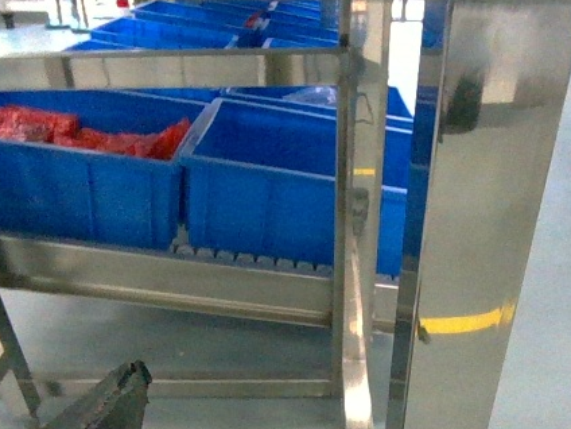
**Question:** Estimate the distance between the camera and point (508, 43).
**Answer:** Approx. 6.2 inches

**Question:** Estimate the distance between the camera and point (142, 149).
**Answer:** Approx. 42.4 inches

**Question:** Estimate the distance between the camera and point (310, 420).
**Answer:** Approx. 38.5 inches

**Question:** Estimate the distance between the camera and point (121, 192).
**Answer:** Approx. 36.1 inches

**Question:** Estimate the distance between the camera and point (4, 178).
**Answer:** Approx. 36.3 inches

